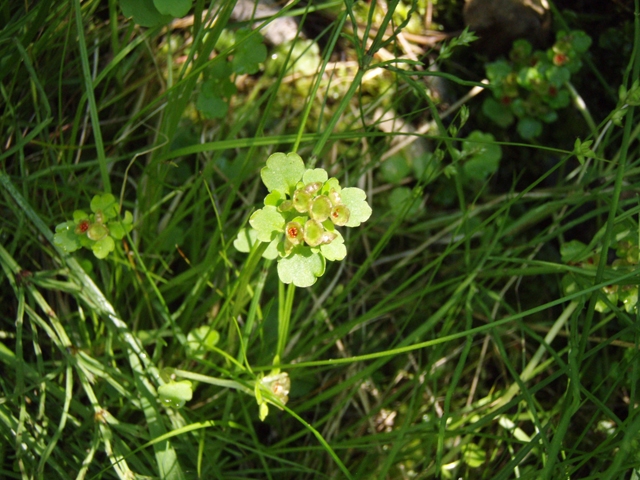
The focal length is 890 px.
Hey, how wide's the leaf rosette at (302,219)? A rough figure will do.
29 millimeters
Looking at the rounded green leaf at (301,267), how wide is it? A rough figure will do.
12 millimeters
